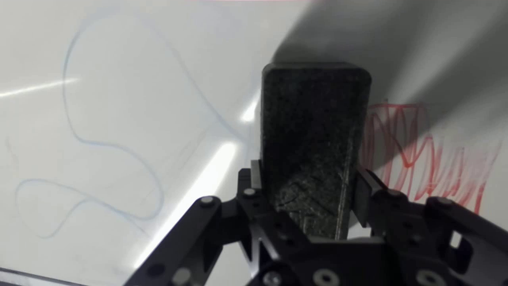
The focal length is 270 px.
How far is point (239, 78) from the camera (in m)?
0.164
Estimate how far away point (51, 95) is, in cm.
18.9
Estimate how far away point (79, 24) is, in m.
0.167
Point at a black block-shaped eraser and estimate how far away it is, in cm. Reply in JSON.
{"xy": [313, 130], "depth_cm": 13.5}
